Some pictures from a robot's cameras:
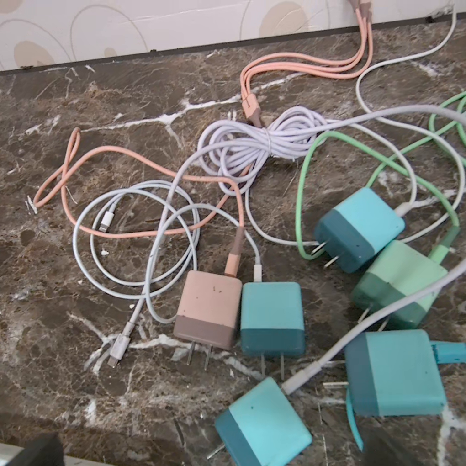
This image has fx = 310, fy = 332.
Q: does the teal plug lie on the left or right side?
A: Right.
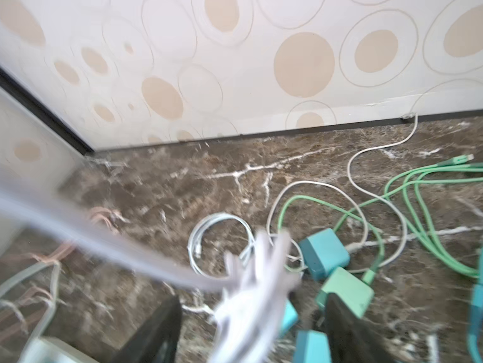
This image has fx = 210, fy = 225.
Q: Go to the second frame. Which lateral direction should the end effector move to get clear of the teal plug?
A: Left.
